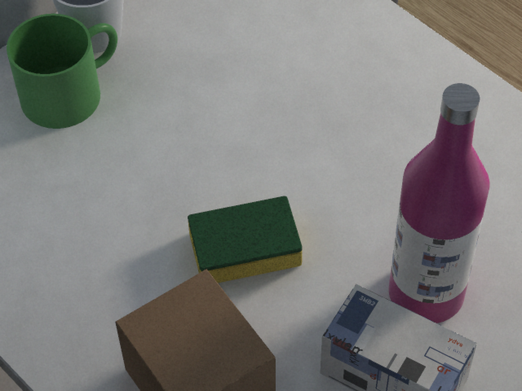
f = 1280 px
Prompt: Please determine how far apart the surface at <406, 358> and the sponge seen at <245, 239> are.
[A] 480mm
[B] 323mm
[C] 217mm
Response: [C] 217mm

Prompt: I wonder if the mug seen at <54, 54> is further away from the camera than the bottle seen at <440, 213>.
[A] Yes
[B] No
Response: [A] Yes

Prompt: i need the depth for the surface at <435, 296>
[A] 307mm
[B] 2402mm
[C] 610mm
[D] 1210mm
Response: [D] 1210mm

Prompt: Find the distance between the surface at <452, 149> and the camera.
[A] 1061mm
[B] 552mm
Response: [A] 1061mm

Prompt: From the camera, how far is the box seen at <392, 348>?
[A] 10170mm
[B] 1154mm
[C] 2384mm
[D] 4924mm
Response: [B] 1154mm

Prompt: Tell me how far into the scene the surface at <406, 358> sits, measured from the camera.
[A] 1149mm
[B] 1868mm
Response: [A] 1149mm

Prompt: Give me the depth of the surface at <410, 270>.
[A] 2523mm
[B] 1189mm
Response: [B] 1189mm

